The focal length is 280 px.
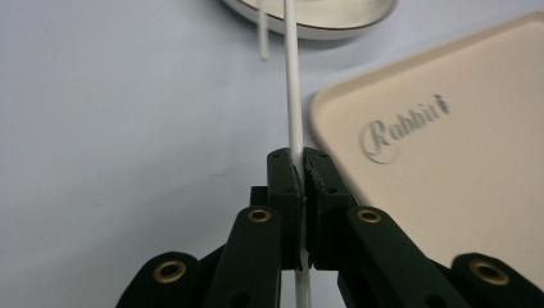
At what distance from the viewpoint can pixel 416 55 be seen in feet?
0.806

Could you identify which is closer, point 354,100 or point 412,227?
point 412,227

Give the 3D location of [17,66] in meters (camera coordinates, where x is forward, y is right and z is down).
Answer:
(0.183, -0.169, -0.058)

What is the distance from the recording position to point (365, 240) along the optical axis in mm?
60

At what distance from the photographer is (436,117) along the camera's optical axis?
0.227 m

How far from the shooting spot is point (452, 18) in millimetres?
312

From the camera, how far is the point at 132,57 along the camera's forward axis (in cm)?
20.4

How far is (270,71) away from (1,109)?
175 millimetres

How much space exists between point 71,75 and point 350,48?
0.223 m

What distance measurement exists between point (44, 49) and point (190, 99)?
0.354 ft

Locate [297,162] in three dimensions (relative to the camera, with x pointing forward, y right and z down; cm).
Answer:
(10.0, 0.9, 0.3)

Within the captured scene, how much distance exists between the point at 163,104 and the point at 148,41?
0.062 meters

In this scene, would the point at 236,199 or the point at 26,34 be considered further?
the point at 26,34

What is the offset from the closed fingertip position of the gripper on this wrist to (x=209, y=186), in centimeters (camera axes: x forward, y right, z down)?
(5.5, -4.7, 1.2)

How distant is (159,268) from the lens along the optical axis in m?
0.056

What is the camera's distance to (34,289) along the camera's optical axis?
0.130 m

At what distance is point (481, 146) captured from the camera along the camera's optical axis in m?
0.221

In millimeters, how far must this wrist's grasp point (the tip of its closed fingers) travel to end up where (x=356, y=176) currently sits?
87

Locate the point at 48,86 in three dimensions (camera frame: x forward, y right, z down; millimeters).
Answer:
(180, -146, -44)

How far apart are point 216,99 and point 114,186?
8.7cm

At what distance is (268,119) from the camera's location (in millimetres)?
199

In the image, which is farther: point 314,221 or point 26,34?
point 26,34

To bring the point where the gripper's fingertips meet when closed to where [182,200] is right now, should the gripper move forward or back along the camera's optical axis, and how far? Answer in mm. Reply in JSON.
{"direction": "forward", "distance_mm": 48}

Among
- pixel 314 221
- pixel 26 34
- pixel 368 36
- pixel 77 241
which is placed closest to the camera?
pixel 314 221

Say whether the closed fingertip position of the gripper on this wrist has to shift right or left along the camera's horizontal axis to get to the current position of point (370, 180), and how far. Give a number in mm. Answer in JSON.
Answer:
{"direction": "right", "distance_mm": 56}

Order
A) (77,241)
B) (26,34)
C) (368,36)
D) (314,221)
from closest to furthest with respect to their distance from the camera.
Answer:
(314,221)
(77,241)
(26,34)
(368,36)

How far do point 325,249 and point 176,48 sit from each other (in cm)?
19.8
